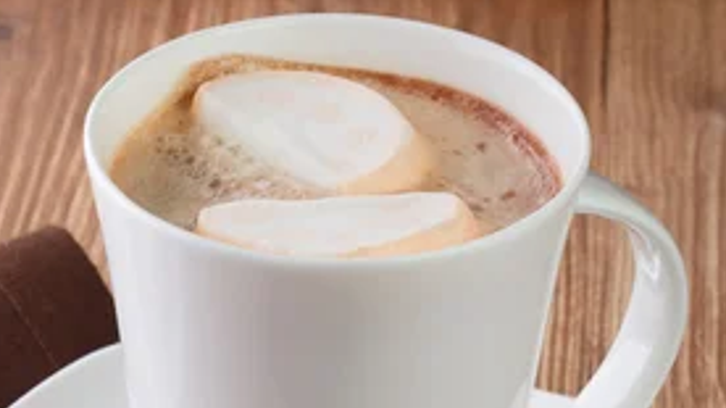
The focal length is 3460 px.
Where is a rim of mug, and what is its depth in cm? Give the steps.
Pixel: (348, 264)
Edges: (85, 148), (590, 153)
Span in the image = sqrt((590 - 85)**2 + (153 - 148)**2) = 505 px
Actual span ~ 8.4 cm
Depth = focal length * actual span / span in the image = 3460 * 8.4 / 505 = 57.6 cm
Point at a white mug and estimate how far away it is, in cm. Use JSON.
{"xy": [359, 398], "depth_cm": 57.4}
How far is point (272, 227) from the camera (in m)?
0.578
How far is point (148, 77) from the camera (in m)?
0.616
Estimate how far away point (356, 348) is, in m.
0.566
